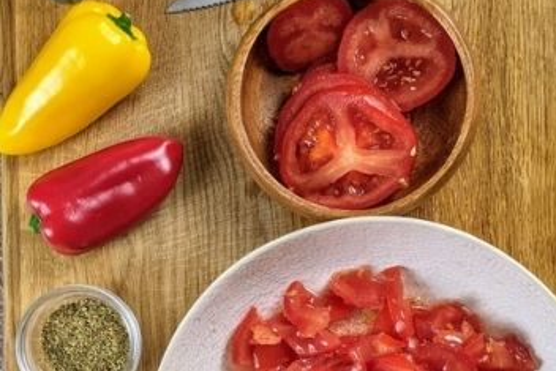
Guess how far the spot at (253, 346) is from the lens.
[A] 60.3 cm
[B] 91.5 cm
[B]
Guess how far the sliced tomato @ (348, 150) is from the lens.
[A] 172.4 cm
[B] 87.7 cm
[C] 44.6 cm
[B]
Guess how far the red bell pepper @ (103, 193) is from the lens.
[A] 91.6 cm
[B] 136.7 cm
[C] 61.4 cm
[A]
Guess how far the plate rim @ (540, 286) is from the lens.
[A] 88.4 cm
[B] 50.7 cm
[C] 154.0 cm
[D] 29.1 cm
[A]
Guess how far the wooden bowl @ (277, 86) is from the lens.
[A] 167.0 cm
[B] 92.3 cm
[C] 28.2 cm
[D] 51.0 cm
[B]
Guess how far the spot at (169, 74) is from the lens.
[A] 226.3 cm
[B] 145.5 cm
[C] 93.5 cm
[C]
